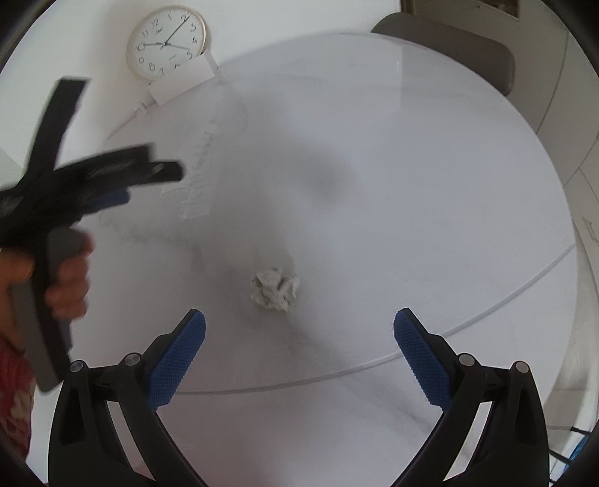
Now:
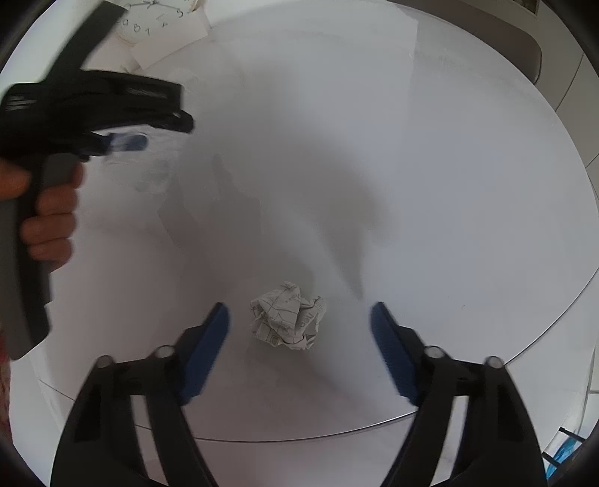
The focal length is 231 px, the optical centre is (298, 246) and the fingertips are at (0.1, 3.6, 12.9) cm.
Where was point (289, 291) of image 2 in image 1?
[275, 270]
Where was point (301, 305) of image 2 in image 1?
[282, 279]
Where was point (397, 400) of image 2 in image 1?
[364, 348]
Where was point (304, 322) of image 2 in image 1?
[284, 291]
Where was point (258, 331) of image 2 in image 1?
[256, 297]
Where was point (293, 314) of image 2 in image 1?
[277, 285]
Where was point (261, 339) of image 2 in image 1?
[258, 302]
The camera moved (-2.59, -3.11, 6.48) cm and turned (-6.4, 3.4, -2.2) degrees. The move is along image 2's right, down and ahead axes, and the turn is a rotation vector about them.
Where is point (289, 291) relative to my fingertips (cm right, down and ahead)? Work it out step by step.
Match in image 1: (275, 270)
Lens distortion: small
With the camera's turn undone = (275, 270) rotated by (6.4, -3.4, 2.2) degrees = (261, 243)
Shift in y = 243 − 291 = -48 px
Pixels from centre = 243 − 246 = -3 px
Depth = (focal length × move down − pixels from centre × move ahead) ÷ shift = (231 × (-3.11) − (-3) × 6.48) ÷ (-48) = (-718.41 − (-19.44)) ÷ (-48) = -698.97 ÷ (-48) = 14.6 cm
Right of the camera = (x − centre x) × depth ÷ focal length = (289 − 298) × 14.6 ÷ 231 = -0.6 cm
Down from the camera = (y − centre y) × depth ÷ focal length = (291 − 246) × 14.6 ÷ 231 = 2.8 cm
From the fingertips = (right, down, depth) − fingertips = (-0.6, 2.8, 14.6) − (0.1, 3.6, 12.9) = (-0.7, -0.8, 1.7) cm
If I closed now, would that point be between the fingertips? no
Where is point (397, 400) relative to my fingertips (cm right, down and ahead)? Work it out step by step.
Match in image 1: (364, 348)
Lens distortion: too large to triangulate
Depth ≈ 11.0 cm
Right of the camera ≈ 6.1 cm
Down from the camera ≈ 9.5 cm
From the fingertips = (right, down, depth) − fingertips = (6.1, 9.5, 11.0) − (0.1, 3.6, 12.9) = (6.0, 5.9, -1.9) cm
If I closed now, would that point be between the fingertips? no
